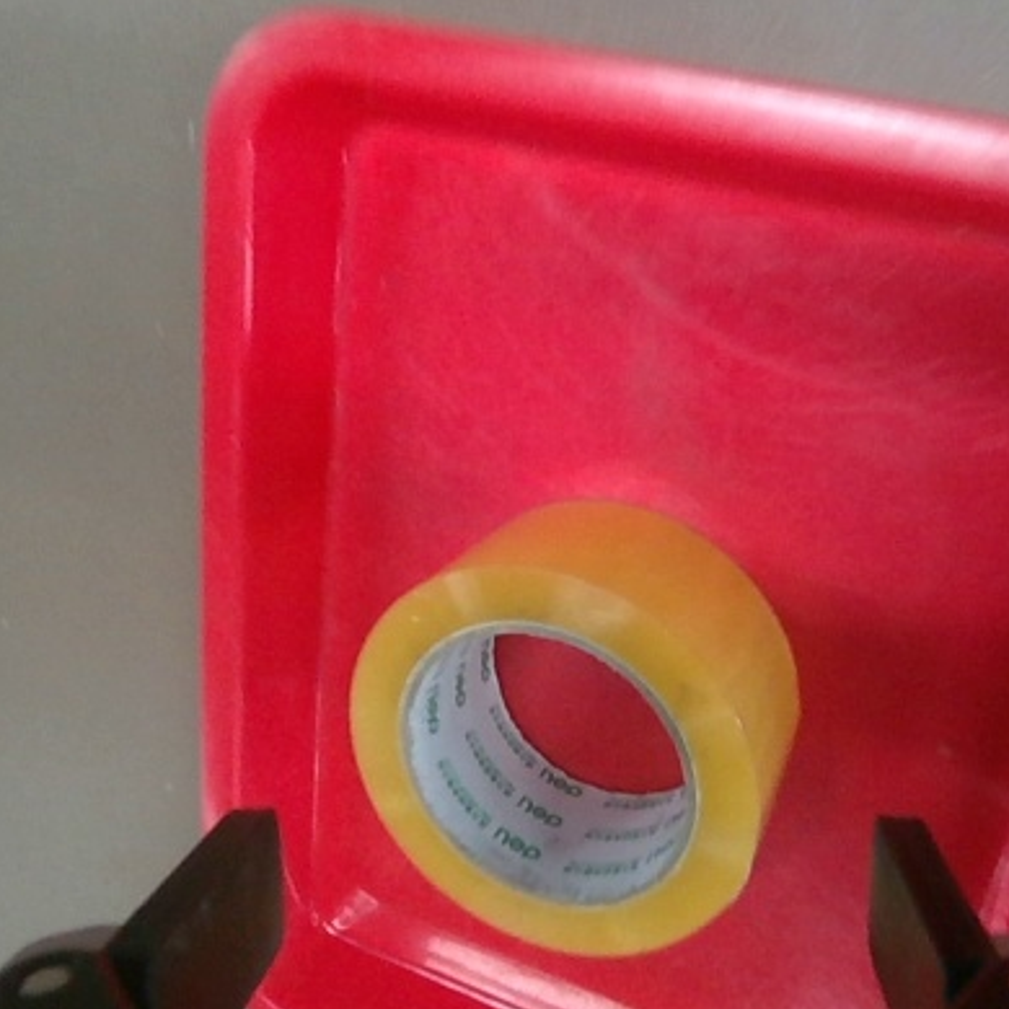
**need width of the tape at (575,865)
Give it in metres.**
0.121 metres

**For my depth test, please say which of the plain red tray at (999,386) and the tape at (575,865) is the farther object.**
Looks like the tape.

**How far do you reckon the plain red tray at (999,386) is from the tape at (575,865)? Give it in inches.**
Straight line: 6.7 inches.

